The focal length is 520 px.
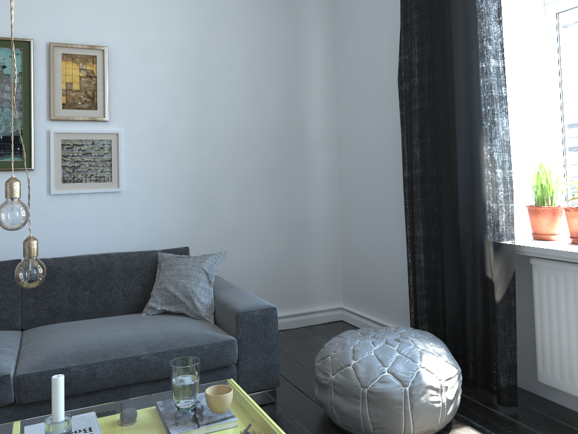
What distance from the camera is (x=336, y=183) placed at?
4150 millimetres

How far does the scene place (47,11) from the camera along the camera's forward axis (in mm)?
3180

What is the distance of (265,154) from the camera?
12.7 feet

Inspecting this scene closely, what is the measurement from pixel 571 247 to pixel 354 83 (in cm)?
197

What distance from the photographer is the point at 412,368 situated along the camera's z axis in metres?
2.29

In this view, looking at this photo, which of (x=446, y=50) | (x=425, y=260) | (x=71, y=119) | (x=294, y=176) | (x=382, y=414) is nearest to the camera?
(x=382, y=414)

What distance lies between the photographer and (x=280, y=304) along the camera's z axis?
13.1 ft

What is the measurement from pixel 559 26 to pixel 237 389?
10.3 m

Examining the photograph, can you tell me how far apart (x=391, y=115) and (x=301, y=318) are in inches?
65.9

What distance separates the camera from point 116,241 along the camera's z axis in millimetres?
3460

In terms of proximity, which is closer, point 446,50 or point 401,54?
point 446,50

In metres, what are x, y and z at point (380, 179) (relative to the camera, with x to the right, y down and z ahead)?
(0.64, -0.26, 3.64)

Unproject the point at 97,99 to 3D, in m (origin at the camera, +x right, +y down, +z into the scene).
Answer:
(-1.25, -0.77, 3.34)

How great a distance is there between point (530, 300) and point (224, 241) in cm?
201

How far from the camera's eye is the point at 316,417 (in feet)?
8.46

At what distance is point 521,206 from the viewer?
287 centimetres

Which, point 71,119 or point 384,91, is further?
point 384,91

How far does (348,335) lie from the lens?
2672mm

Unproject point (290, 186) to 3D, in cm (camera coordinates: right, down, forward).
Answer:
(1, -24, 398)

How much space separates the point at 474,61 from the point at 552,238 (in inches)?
38.7

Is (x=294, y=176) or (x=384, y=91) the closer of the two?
(x=384, y=91)

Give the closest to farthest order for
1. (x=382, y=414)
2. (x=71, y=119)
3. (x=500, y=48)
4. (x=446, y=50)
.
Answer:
(x=382, y=414) → (x=500, y=48) → (x=446, y=50) → (x=71, y=119)

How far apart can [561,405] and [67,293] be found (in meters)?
2.60
